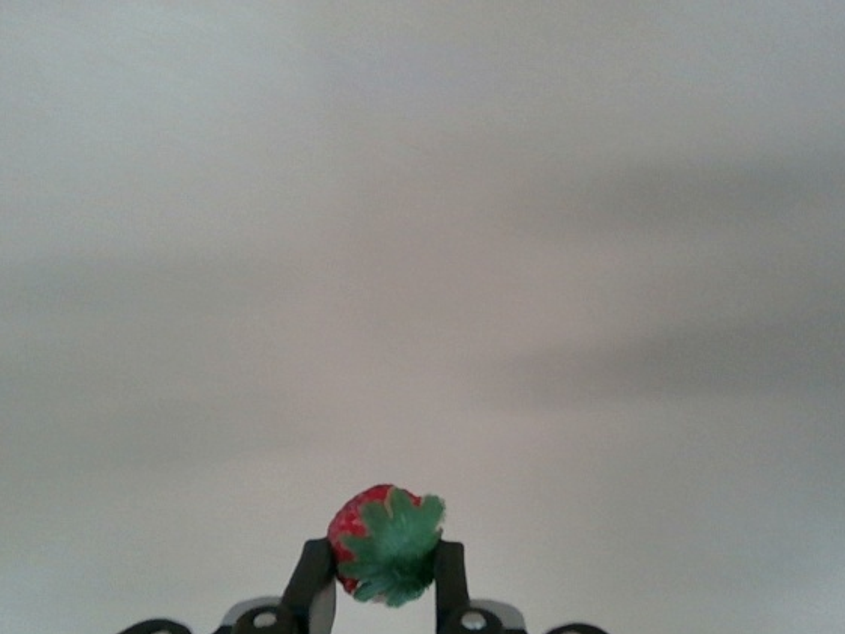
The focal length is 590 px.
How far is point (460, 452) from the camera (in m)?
0.357
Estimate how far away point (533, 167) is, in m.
0.286
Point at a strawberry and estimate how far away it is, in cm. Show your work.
Location: (386, 530)
Edge pixels: (372, 598), (393, 485)
Size in pixels = √((393 − 372)² + (598 − 485)²) = 115 px
Actual size ≈ 2.9 cm
Depth = focal length × actual size / size in pixels = 590 × 2.9 / 115 = 14.9 cm
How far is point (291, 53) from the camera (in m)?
0.269
